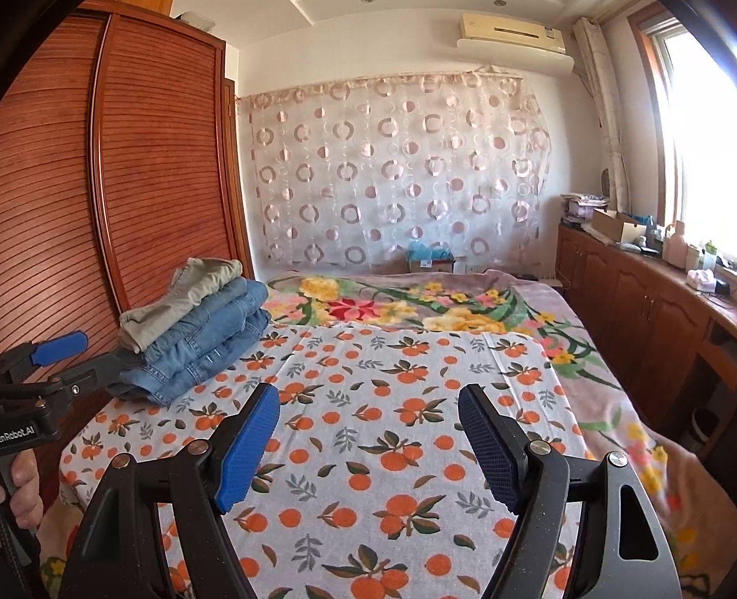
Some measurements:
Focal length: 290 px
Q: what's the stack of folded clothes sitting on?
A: the bed
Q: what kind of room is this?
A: a bedroom
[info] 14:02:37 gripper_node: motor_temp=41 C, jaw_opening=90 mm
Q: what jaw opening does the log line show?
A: the jaw opening is 90 mm.
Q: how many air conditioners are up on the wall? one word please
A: one
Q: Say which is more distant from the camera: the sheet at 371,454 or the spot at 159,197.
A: Looks like the spot at 159,197.
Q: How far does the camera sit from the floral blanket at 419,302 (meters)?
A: Estimated at 1.27 m.
